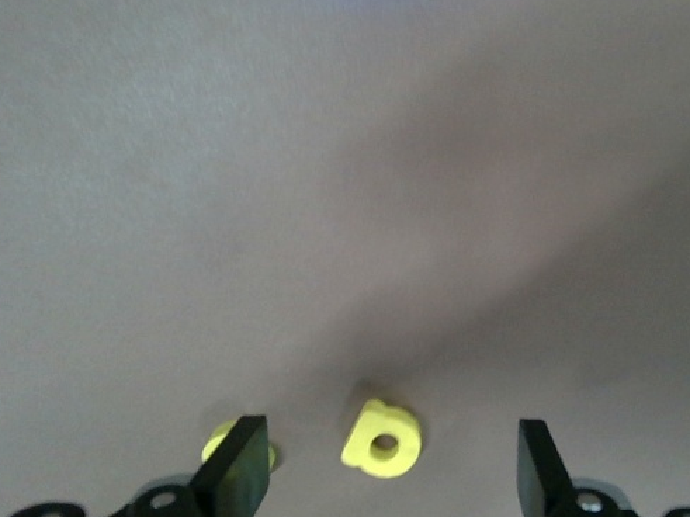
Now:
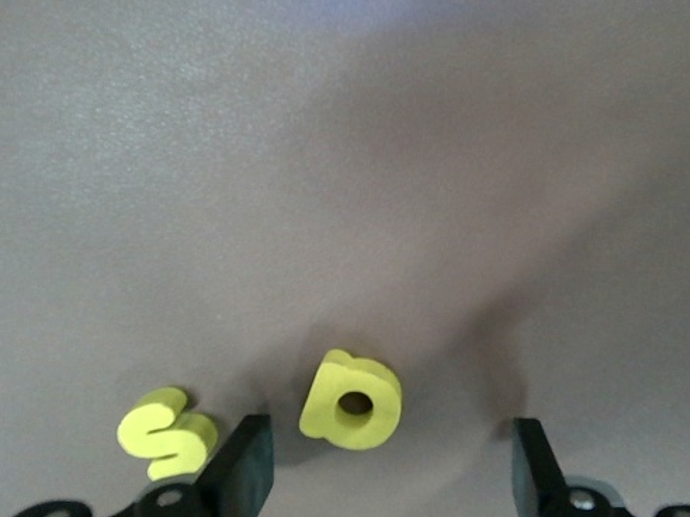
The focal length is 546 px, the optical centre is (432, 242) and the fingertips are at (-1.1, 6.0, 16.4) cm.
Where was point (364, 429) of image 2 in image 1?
[392, 460]
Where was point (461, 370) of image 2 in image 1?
[474, 403]
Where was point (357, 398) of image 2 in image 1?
[387, 438]
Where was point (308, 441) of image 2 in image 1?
[347, 470]
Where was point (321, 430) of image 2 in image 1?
[358, 461]
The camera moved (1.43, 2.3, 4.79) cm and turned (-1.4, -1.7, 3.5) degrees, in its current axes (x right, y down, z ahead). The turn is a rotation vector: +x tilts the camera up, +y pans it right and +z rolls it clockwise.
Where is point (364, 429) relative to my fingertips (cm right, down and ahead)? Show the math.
Same point in image 1: (392, 460)
Lens distortion: small
With the camera's turn undone = (392, 460) rotated by (1.4, 1.7, -3.5) degrees = (421, 446)
Shift in x = 421 - 364 = 57 px
Pixels from centre = 421 - 432 = -11 px
Depth = (focal length × move right - pixels from centre × move ahead) / shift = (546 × 1.43 - (-11) × 4.79) / 57 = (780.78 - (-52.69)) / 57 = 833.47 / 57 = 14.6 cm
Right of the camera = (x - centre x) × depth / focal length = (364 - 432) × 14.6 / 546 = -1.8 cm
Down from the camera = (y - centre y) × depth / focal length = (429 - 242) × 14.6 / 546 = 5.0 cm
Offset = (right, down, depth) - fingertips = (-1.8, 5.0, 14.6) - (-1.1, 6.0, 16.4) = (-0.7, -1.0, -1.8) cm
Between the fingers? maybe
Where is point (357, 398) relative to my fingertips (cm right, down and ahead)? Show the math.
Same point in image 1: (387, 438)
Lens distortion: small
With the camera's turn undone = (387, 438) rotated by (1.4, 1.7, -3.5) degrees = (415, 425)
Shift in x = 415 - 357 = 58 px
Pixels from centre = 415 - 432 = -17 px
Depth = (focal length × move right - pixels from centre × move ahead) / shift = (546 × 1.43 - (-17) × 4.79) / 58 = (780.78 - (-81.43)) / 58 = 862.21 / 58 = 14.9 cm
Right of the camera = (x - centre x) × depth / focal length = (357 - 432) × 14.9 / 546 = -2.0 cm
Down from the camera = (y - centre y) × depth / focal length = (398 - 242) × 14.9 / 546 = 4.3 cm
Offset = (right, down, depth) - fingertips = (-2.0, 4.3, 14.9) - (-1.1, 6.0, 16.4) = (-0.9, -1.7, -1.5) cm
Between the fingers? no
